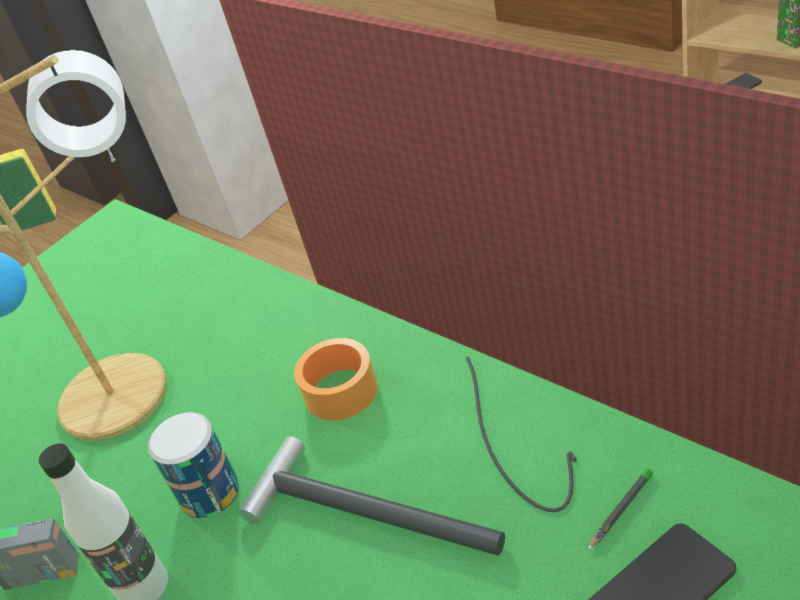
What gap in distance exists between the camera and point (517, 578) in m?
1.022

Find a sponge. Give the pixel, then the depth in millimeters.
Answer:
(20,186), 1192 millimeters

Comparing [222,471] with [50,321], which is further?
[50,321]

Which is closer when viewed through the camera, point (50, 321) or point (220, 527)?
point (220, 527)

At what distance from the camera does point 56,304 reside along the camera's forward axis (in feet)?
4.018

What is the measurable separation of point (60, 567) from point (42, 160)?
256.6 centimetres

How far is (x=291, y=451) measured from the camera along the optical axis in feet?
3.872

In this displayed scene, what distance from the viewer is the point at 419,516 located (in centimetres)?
107.2

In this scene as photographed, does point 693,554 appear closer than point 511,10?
Yes

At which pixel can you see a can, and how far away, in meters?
(194,465), 1.101 meters

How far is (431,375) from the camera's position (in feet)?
4.129

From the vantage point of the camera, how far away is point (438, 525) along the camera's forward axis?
1.060 meters

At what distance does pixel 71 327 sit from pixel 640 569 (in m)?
0.740

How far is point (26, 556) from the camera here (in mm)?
1107

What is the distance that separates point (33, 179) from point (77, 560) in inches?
17.79

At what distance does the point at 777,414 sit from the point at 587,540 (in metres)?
0.623

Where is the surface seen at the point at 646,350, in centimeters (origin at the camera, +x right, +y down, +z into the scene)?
(40.3, 8.3, 162.9)

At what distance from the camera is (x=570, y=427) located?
1152mm

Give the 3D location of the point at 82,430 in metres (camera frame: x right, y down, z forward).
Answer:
(-0.413, 0.170, 1.294)
